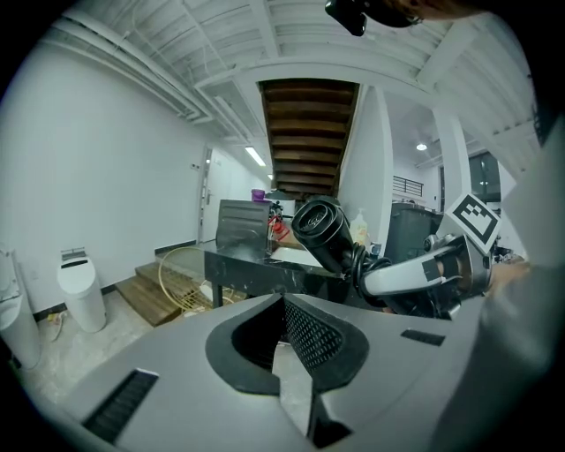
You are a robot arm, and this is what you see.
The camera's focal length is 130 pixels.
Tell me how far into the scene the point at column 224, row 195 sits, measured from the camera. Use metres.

It's roughly 3.231 metres from the lens.

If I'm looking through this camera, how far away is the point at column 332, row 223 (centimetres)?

Approximately 15.6 centimetres.

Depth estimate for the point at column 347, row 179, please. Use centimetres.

Maybe 223.1 centimetres.

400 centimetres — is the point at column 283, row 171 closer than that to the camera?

yes

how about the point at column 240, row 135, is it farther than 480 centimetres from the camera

no

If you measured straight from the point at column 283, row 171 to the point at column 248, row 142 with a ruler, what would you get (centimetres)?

Estimated: 119.7 centimetres.

